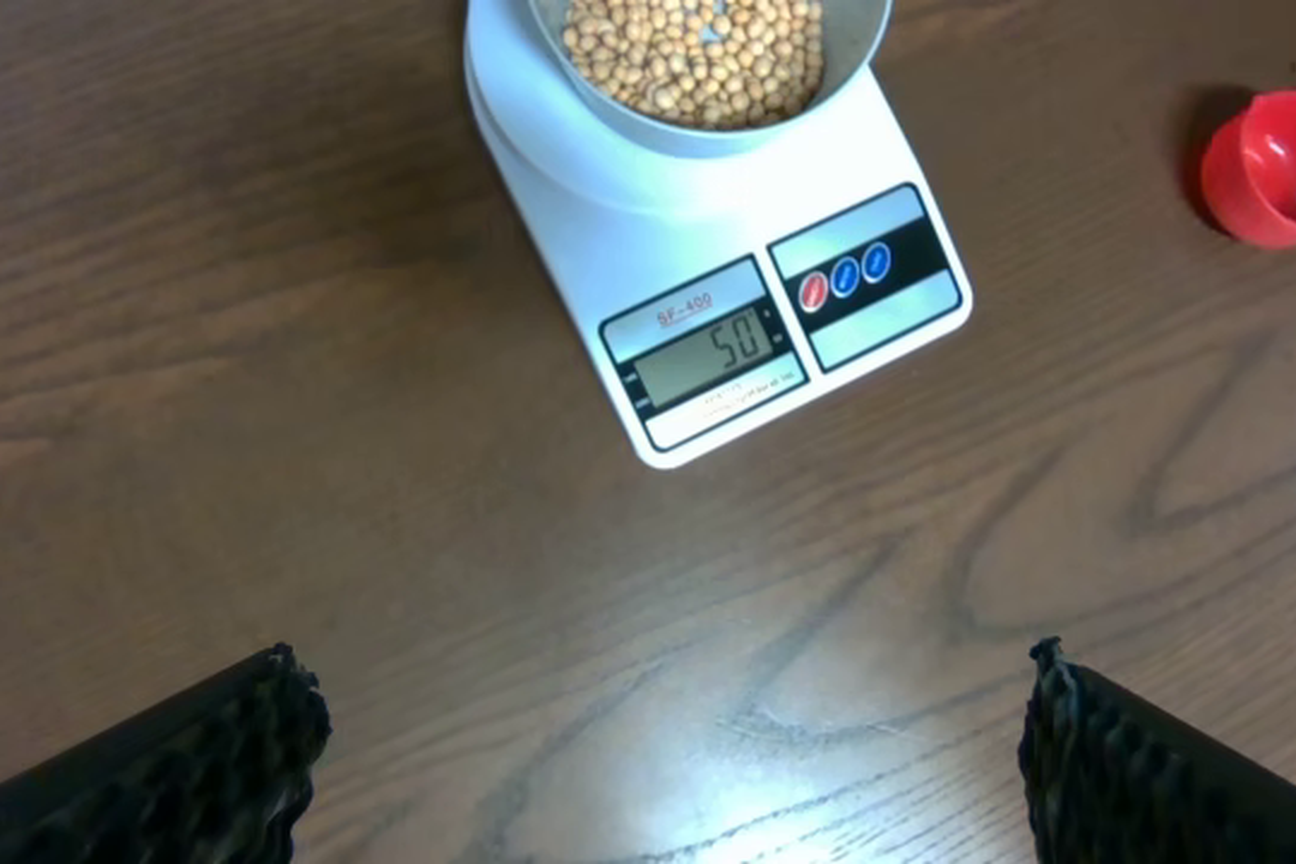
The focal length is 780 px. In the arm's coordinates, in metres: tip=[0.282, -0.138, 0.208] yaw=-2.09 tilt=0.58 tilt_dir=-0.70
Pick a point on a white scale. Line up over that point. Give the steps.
White scale: at (757, 267)
Going straight down, the gripper lands at: (616, 577)
Error right in the image ≈ 0.052 m
Error up in the image ≈ 0.121 m
Image right, in the arm's axes = (cos(yaw), sin(yaw)) = (cos(-2.09), sin(-2.09)) = (-0.496, -0.868)
Image up, in the arm's axes = (-sin(yaw), cos(yaw)) = (0.868, -0.496)
Move = error right × image right + error up × image up = 0.052 × (-0.496, -0.868) + 0.121 × (0.868, -0.496) = (0.079, -0.105) m
New position = tip + move = (0.282, -0.138) + (0.079, -0.105) = (0.361, -0.243) m
Length of the move = √(0.079² + (-0.105)²) = 0.131 m
Already lined up (within 0.02 m)? 0.131 ≥ 0.02, so no
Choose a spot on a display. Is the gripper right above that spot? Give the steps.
Display: at (726, 346)
Going straight down, the gripper lands at: (616, 577)
Error right in the image ≈ 0.040 m
Error up in the image ≈ 0.090 m
Image right, in the arm's axes = (cos(yaw), sin(yaw)) = (cos(-2.09), sin(-2.09)) = (-0.496, -0.868)
Image up, in the arm's axes = (-sin(yaw), cos(yaw)) = (0.868, -0.496)
Move = error right × image right + error up × image up = 0.040 × (-0.496, -0.868) + 0.090 × (0.868, -0.496) = (0.058, -0.079) m
New position = tip + move = (0.282, -0.138) + (0.058, -0.079) = (0.340, -0.217) m
Length of the move = √(0.058² + (-0.079)²) = 0.098 m
Lined up (within 0.02 m)? 0.098 ≥ 0.02, so no
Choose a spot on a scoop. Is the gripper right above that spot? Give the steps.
Scoop: at (1285, 164)
Going straight down, the gripper lands at: (616, 577)
Error right in the image ≈ 0.290 m
Error up in the image ≈ 0.180 m
Image right, in the arm's axes = (cos(yaw), sin(yaw)) = (cos(-2.09), sin(-2.09)) = (-0.496, -0.868)
Image up, in the arm's axes = (-sin(yaw), cos(yaw)) = (0.868, -0.496)
Move = error right × image right + error up × image up = 0.290 × (-0.496, -0.868) + 0.180 × (0.868, -0.496) = (0.012, -0.341) m
New position = tip + move = (0.282, -0.138) + (0.012, -0.341) = (0.294, -0.479) m
Length of the move = √(0.012² + (-0.341)²) = 0.341 m
Lined up (within 0.02 m)? 0.341 ≥ 0.02, so no
